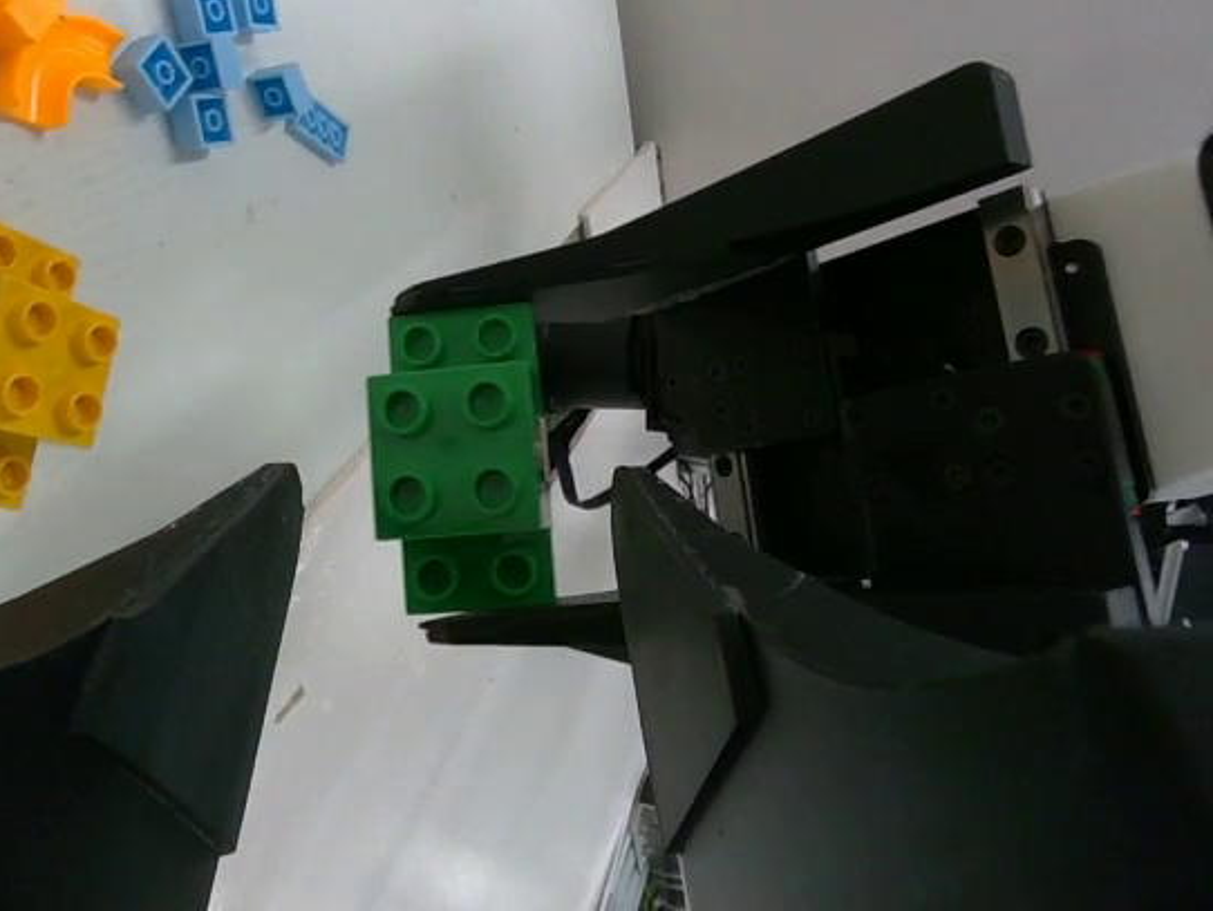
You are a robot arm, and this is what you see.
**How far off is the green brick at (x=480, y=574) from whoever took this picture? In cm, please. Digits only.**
17.6

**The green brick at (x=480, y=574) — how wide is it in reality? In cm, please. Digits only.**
1.5

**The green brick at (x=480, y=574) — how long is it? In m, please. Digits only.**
0.029

